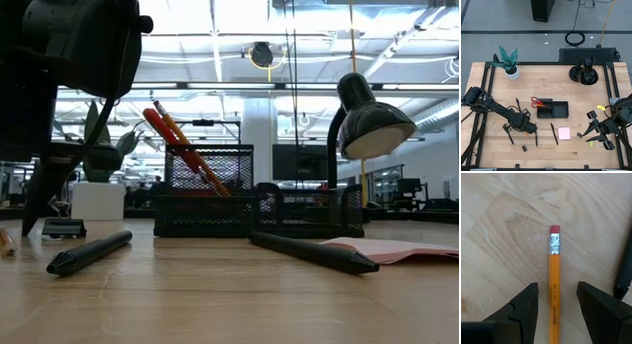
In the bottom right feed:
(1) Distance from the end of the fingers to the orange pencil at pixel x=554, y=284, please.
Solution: 0.2 in
